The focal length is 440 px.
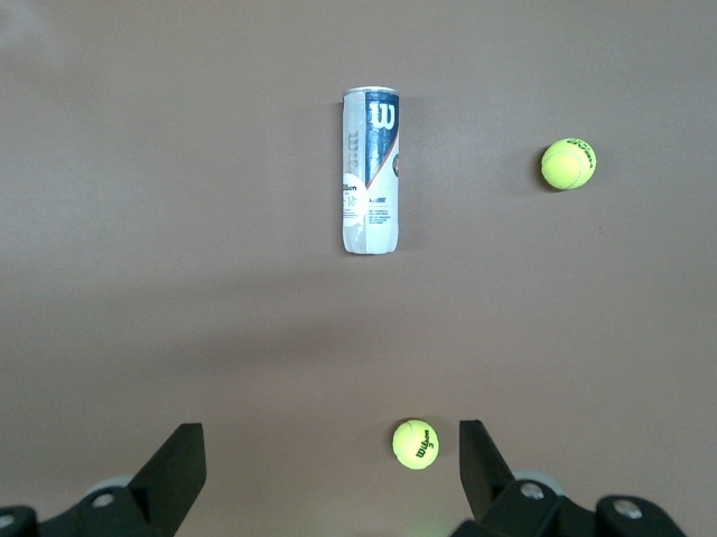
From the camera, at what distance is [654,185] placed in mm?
616

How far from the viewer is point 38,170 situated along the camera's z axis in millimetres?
629

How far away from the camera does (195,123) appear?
0.615 meters

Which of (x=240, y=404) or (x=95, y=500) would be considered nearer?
(x=95, y=500)

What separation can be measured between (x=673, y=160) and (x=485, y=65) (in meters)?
0.301

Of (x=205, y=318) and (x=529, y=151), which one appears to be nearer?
(x=529, y=151)

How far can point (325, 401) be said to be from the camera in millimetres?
678

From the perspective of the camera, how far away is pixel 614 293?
2.109 ft

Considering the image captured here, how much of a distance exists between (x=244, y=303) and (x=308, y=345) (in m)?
0.116

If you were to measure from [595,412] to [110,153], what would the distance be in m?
0.830

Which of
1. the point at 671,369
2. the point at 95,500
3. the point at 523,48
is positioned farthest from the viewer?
the point at 671,369

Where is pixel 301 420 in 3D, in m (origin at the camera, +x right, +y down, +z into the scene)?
(-0.094, 0.237, 0.684)

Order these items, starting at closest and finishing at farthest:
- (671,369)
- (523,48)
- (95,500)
(95,500) → (523,48) → (671,369)

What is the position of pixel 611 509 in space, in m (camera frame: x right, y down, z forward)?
(0.056, 0.053, 0.096)

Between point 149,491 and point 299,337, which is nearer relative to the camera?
point 149,491

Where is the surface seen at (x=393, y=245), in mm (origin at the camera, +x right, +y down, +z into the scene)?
(44, -34, 591)

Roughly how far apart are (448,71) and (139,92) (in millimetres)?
436

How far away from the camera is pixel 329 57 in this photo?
0.599 m

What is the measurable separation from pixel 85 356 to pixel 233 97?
45.9cm

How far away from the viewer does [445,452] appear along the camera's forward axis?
2.258ft

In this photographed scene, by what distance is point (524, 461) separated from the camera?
68.8 centimetres

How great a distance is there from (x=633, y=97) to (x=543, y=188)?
0.171 metres

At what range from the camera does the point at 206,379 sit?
0.676 meters
